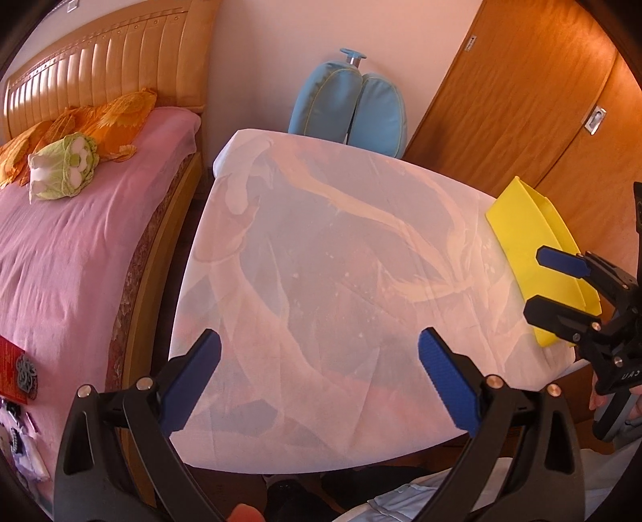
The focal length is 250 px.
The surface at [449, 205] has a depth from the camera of 42.4 centimeters.
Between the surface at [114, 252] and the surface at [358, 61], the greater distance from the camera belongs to the surface at [358, 61].
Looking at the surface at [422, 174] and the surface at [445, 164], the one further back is the surface at [445, 164].
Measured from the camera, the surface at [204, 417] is 15.5 centimeters away.
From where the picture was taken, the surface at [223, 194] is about 28.9 centimeters away.
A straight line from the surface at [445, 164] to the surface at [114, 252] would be 122.2 centimeters long.
